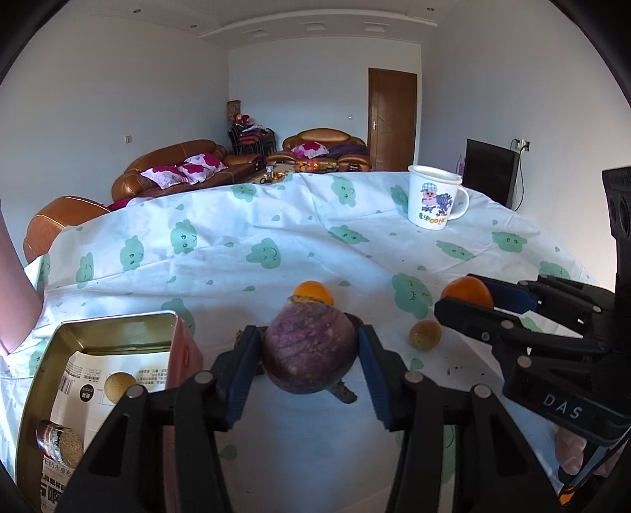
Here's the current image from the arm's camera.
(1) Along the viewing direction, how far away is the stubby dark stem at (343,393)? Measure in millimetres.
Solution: Roughly 117 millimetres
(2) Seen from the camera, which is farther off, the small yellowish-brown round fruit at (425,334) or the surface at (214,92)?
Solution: The surface at (214,92)
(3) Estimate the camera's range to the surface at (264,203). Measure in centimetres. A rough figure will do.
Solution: Roughly 37 centimetres
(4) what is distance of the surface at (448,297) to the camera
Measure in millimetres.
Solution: Roughly 121 millimetres
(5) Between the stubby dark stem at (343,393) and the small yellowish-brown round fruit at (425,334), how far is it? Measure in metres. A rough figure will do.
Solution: Roughly 0.09 metres
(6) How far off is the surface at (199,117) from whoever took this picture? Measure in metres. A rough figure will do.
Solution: Roughly 2.97 metres
